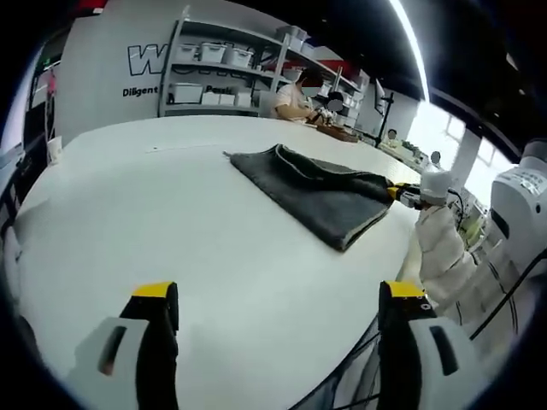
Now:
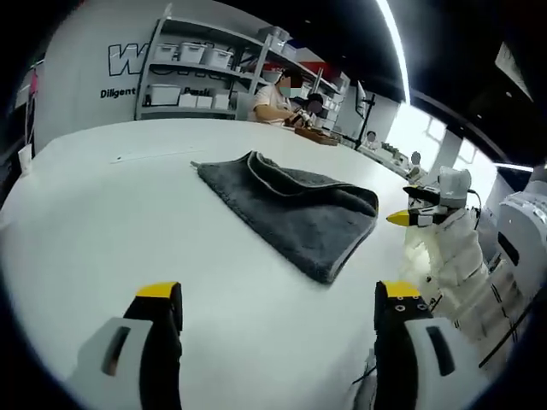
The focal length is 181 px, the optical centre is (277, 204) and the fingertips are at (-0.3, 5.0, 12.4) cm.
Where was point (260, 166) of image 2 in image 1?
[287, 154]
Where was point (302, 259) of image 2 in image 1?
[321, 229]
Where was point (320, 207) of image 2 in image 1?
[339, 192]
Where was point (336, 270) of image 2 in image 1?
[350, 238]
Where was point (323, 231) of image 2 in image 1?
[341, 210]
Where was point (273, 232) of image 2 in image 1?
[297, 210]
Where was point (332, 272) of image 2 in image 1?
[346, 241]
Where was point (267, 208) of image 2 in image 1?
[293, 191]
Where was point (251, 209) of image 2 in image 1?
[279, 191]
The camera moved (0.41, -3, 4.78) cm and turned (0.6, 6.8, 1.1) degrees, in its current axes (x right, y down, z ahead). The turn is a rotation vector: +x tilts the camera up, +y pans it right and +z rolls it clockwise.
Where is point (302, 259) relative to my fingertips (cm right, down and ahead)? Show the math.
Same point in image 1: (321, 229)
Lens distortion: small
Without the rotation = (321, 229) rotated by (-0.6, -6.8, -1.1) degrees = (299, 230)
Disparity in y = 230 - 259 = -29 px
Pixels from centre = 230 - 204 = 26 px
Depth = (focal length * move down - pixels from centre * move ahead) / disparity = (181 * (-3) - 26 * 4.78) / (-29) = (-543 - 124.28) / (-29) = -667.28 / (-29) = 23.0 cm
Right of the camera ≈ 3.4 cm
Down from the camera ≈ 7.2 cm
From the fingertips = (right, down, depth) - fingertips = (3.4, 7.2, 23.0) - (-0.3, 5.0, 12.4) = (3.7, 2.2, 10.6) cm
Between the fingers? no
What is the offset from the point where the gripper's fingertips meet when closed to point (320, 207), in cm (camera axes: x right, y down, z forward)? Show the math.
Same point in image 1: (339, 192)
Lens distortion: small
Without the rotation = (339, 192) rotated by (-0.6, -6.8, -1.1) degrees = (316, 193)
Disparity in y = 193 - 207 = -14 px
Pixels from centre = 193 - 204 = -11 px
Depth = (focal length * move down - pixels from centre * move ahead) / disparity = (181 * (-3) - (-11) * 4.78) / (-14) = (-543 - (-52.58)) / (-14) = -490.42 / (-14) = 35.0 cm
Right of the camera = (x - centre x) * depth / focal length = (320 - 277) * 35.0 / 181 = 8.3 cm
Down from the camera = (y - centre y) * depth / focal length = (207 - 204) * 35.0 / 181 = 0.6 cm
From the fingertips = (right, down, depth) - fingertips = (8.3, 0.6, 35.0) - (-0.3, 5.0, 12.4) = (8.6, -4.4, 22.6) cm
Between the fingers? no
